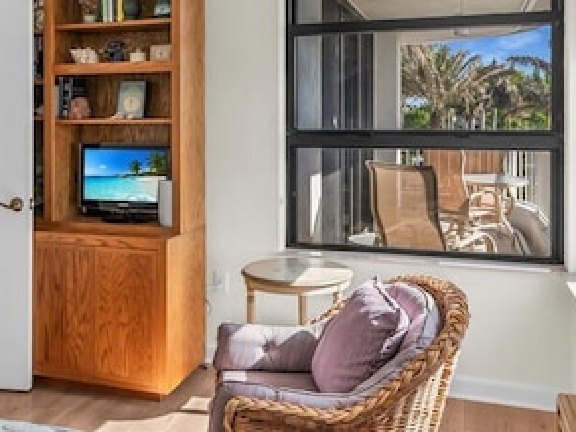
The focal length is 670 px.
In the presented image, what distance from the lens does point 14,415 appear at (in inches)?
126

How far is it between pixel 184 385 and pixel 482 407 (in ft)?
4.81

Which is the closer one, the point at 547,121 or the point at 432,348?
the point at 432,348

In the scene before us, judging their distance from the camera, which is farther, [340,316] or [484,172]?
[484,172]

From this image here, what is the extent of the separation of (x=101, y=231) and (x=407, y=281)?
1692mm

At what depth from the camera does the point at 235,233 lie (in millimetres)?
3688

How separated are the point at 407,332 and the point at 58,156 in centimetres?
232

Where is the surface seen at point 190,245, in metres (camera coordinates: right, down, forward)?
(-0.51, 0.14, 3.53)

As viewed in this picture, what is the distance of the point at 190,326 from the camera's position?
3583 millimetres

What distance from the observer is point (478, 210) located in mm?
3494

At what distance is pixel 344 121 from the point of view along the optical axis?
361cm

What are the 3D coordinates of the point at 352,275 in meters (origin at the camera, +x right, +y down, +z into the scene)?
(0.30, 0.26, 3.25)

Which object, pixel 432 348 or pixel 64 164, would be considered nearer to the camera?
pixel 432 348

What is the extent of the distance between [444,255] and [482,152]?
56 centimetres

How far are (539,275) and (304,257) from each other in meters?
1.13

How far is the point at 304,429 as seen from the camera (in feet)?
6.26

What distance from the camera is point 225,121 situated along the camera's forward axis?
3.62m

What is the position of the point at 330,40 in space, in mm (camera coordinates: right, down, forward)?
(229, -961, 3571)

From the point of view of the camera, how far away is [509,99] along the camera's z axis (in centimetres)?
334

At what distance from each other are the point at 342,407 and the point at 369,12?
2.27 m

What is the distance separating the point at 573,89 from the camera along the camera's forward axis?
314 cm
